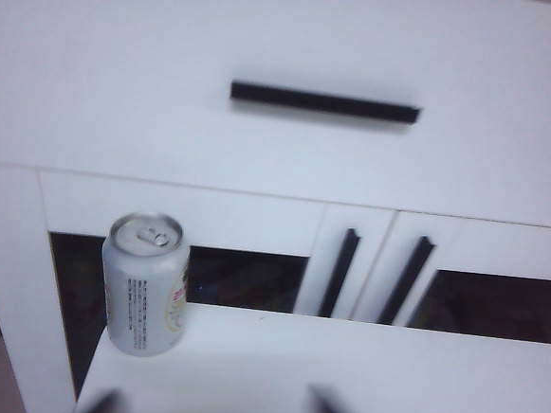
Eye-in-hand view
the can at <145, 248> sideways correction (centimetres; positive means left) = 7
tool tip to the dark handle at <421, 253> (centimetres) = 37
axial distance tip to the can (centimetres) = 20
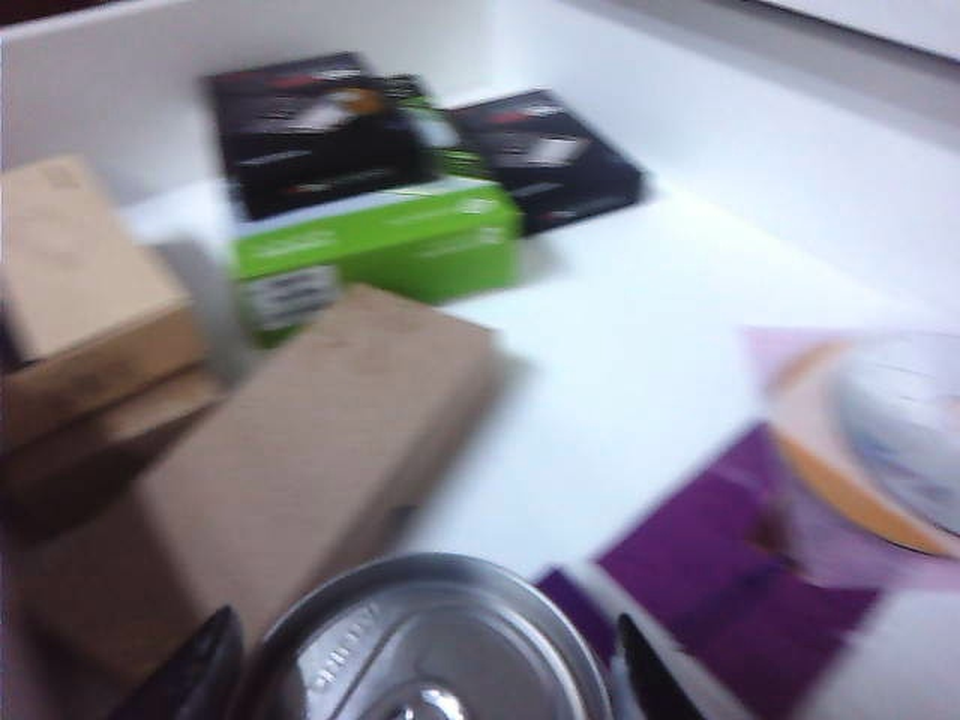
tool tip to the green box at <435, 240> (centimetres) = 25
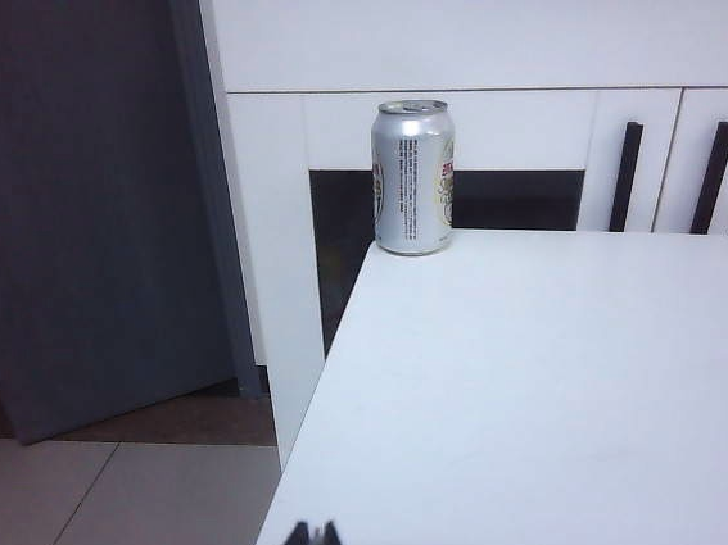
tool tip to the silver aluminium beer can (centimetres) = 38
